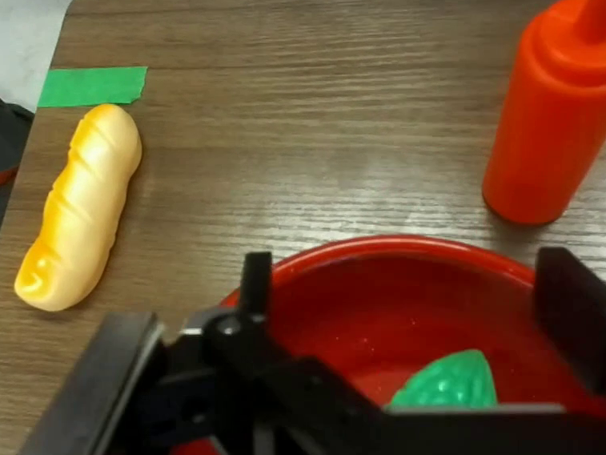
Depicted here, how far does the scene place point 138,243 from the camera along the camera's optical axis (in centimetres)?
27.6

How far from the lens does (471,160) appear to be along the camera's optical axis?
25.5 centimetres

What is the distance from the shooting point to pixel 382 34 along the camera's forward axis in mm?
289

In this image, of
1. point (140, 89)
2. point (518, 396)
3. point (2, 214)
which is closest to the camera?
point (518, 396)

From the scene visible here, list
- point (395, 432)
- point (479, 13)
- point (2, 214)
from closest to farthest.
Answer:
point (395, 432), point (479, 13), point (2, 214)

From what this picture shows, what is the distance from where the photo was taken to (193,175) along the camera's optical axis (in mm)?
283

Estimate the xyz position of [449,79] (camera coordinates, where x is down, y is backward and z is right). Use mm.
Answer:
(-69, -272, 68)

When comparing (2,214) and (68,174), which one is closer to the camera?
(68,174)

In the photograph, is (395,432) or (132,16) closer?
(395,432)

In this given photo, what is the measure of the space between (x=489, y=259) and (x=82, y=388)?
12.7cm

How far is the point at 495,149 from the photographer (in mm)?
210

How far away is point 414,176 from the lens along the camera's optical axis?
258 mm

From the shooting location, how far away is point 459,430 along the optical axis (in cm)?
9.0

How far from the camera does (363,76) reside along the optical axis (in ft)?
0.93

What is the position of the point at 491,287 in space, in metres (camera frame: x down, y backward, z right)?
(0.019, -0.186, 0.059)

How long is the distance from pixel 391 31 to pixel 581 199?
0.12 meters

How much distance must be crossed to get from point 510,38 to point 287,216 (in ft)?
0.44

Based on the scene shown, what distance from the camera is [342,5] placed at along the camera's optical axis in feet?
0.98

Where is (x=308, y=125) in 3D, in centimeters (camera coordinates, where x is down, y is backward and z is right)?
(-4.9, -27.9, 0.3)

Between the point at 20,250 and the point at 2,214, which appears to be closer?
the point at 20,250

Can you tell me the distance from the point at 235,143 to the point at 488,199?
4.76 inches

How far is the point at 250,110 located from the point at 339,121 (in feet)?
0.15

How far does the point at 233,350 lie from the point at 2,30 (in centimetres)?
140.9
